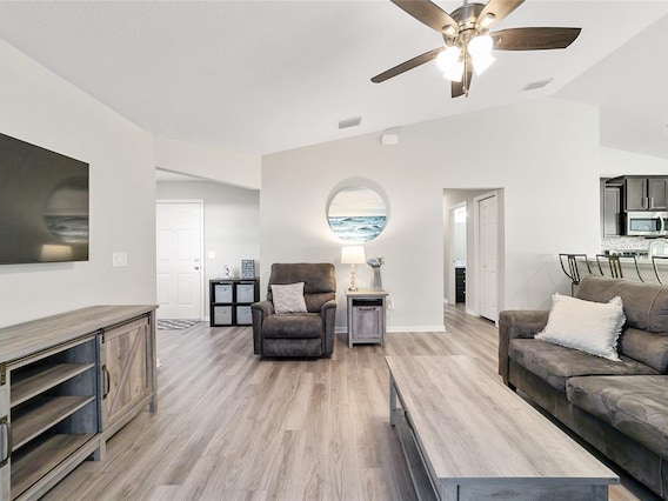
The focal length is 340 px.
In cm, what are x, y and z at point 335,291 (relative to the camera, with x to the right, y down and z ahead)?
(3, 54, 445)

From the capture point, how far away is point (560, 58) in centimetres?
348

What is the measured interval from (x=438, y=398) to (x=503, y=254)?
3.80 metres

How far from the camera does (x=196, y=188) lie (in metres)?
5.79

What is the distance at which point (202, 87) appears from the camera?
276 centimetres

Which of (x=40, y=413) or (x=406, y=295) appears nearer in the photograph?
(x=40, y=413)

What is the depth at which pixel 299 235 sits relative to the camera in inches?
193

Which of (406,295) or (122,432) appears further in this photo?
(406,295)

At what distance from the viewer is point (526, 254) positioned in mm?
4908

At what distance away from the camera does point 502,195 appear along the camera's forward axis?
4948mm

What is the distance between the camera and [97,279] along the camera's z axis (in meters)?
2.71

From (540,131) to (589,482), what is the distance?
5.06 meters

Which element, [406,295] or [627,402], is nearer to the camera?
[627,402]

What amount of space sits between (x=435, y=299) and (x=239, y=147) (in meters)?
3.44

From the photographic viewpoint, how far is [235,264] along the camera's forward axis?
578 cm

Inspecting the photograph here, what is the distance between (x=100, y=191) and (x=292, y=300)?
7.22ft

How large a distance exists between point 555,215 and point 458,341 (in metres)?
2.43

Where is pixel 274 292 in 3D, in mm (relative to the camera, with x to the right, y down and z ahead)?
(-720, 510, 4116)

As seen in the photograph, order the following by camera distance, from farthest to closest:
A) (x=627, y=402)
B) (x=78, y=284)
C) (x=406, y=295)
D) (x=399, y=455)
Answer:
(x=406, y=295) > (x=78, y=284) > (x=399, y=455) > (x=627, y=402)

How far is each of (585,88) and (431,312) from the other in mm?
3627

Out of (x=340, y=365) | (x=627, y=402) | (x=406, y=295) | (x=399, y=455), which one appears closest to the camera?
(x=627, y=402)

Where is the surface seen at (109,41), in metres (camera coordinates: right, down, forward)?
(-1.36, -1.26, 2.06)

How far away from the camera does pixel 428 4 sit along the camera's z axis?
5.67 ft
